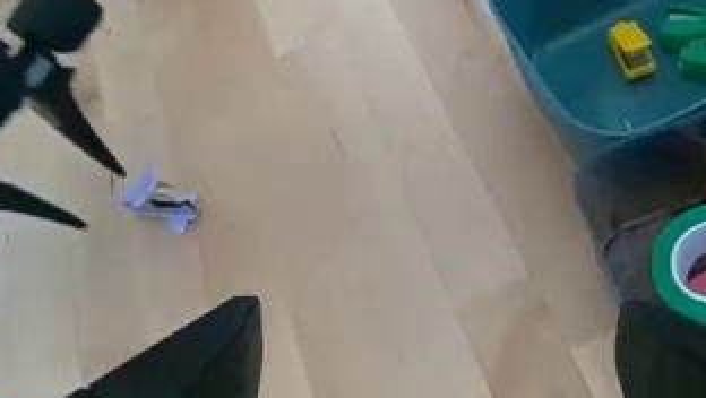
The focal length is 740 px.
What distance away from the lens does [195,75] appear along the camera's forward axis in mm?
572

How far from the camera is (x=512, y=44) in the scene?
1.304 feet

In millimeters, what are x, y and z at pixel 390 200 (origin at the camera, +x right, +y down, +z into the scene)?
(24, 1, 465)

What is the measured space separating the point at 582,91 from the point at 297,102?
0.644 ft

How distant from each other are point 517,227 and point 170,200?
0.784 ft

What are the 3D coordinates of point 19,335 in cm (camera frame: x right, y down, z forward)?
(-22.6, 9.3, 50.5)

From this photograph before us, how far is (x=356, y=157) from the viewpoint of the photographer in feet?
1.606

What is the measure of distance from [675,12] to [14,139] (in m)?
0.501

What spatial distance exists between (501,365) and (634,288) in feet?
0.271

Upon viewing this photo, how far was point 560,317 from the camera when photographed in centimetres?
39.8

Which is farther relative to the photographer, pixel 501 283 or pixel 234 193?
pixel 234 193

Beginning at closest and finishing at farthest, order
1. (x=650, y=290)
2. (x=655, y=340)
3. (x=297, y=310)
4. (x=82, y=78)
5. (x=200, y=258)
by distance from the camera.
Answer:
(x=655, y=340) → (x=650, y=290) → (x=297, y=310) → (x=200, y=258) → (x=82, y=78)

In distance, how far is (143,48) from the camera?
23.78 inches

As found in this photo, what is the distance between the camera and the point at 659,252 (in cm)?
34.7

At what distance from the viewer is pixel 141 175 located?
540mm

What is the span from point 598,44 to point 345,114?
0.568ft

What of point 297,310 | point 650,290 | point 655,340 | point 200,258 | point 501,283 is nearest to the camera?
point 655,340

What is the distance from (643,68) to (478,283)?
0.541 feet

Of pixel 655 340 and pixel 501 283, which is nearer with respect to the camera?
pixel 655 340

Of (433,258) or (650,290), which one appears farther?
(433,258)

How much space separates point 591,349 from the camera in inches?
15.14

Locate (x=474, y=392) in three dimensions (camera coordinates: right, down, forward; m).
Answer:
(0.065, 0.104, 0.394)

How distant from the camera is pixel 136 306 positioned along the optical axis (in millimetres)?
487
